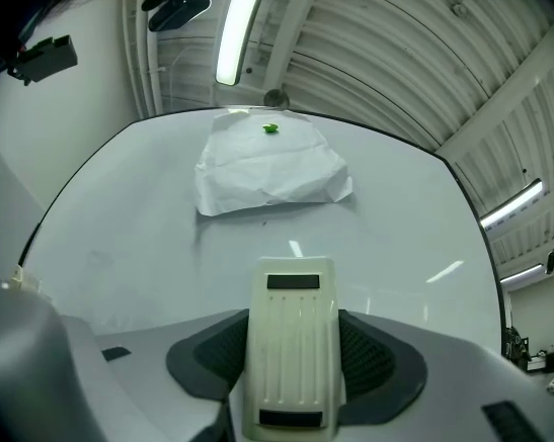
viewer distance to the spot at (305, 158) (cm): 23.0
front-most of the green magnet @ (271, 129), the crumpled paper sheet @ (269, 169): crumpled paper sheet
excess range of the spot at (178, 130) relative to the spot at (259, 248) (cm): 19.2
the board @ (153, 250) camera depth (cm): 15.4
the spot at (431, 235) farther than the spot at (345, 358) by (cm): 9.0
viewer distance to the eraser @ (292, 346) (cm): 7.1
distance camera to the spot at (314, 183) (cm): 18.8
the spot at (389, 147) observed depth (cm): 29.2
